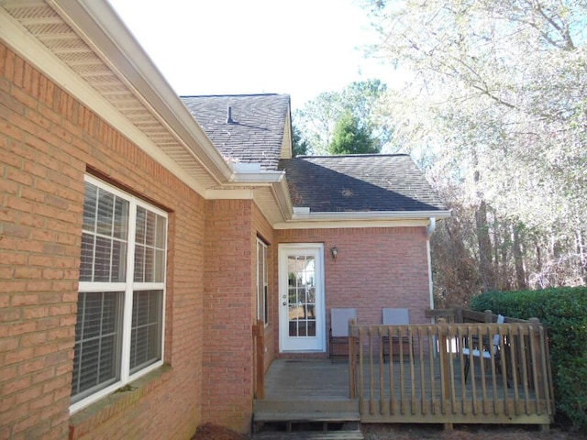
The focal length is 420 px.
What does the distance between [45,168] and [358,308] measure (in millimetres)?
7245

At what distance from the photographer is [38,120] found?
2.34 m

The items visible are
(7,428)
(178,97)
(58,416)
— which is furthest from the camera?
(178,97)

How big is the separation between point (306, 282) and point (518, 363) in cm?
417

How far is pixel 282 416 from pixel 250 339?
1029mm

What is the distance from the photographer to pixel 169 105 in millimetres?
3111

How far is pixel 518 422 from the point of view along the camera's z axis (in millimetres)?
5371

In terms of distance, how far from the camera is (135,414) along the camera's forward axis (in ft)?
11.5

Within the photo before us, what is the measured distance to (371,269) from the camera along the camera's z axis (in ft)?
29.1

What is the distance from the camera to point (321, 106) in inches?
1099

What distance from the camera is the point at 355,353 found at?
5.66 m

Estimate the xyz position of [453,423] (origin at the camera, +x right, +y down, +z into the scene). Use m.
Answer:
(2.05, 2.61, 5.45)

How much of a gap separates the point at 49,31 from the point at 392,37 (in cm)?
598

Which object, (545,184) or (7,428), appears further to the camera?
(545,184)

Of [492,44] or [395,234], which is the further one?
[395,234]

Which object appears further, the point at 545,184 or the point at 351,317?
the point at 351,317

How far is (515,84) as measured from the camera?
6.14 metres

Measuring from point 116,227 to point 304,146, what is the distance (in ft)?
73.2

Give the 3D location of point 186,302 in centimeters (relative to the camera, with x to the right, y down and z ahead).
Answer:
(-123, 95, 490)

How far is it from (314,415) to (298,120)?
79.0 ft

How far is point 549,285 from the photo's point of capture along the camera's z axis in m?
12.9

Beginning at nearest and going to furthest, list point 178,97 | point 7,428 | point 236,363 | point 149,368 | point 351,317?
point 7,428 → point 178,97 → point 149,368 → point 236,363 → point 351,317

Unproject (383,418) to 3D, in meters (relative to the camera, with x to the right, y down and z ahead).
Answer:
(1.15, 2.53, 5.41)
